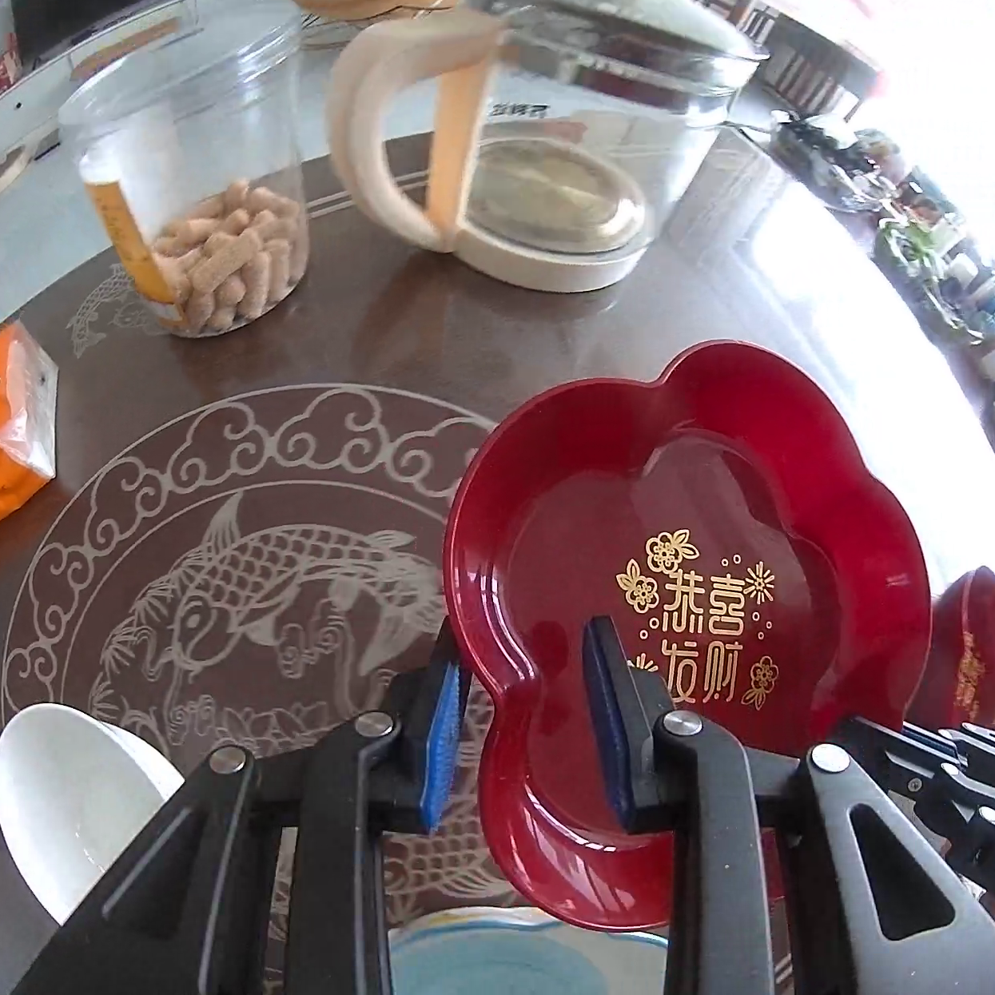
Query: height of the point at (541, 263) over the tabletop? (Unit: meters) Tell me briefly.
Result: Measured up from the tabletop, the point at (541, 263) is at 0.022 metres.
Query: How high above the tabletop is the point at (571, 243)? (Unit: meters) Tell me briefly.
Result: Relative to the tabletop, the height of the point at (571, 243) is 0.028 metres.
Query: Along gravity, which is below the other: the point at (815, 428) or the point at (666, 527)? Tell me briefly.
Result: Of the point at (815, 428) and the point at (666, 527), the point at (666, 527) is lower.
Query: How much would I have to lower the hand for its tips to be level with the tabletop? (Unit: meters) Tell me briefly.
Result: The fingertips are 0.083 metres off the tabletop.
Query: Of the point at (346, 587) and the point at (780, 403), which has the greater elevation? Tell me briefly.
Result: The one that's higher is the point at (780, 403).
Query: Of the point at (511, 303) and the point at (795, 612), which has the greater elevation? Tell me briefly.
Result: Of the point at (511, 303) and the point at (795, 612), the point at (795, 612) is higher.
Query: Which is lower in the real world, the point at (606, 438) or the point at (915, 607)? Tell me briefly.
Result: The one that's lower is the point at (606, 438).
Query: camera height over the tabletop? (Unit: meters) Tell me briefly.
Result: The camera is 0.215 metres above the tabletop.
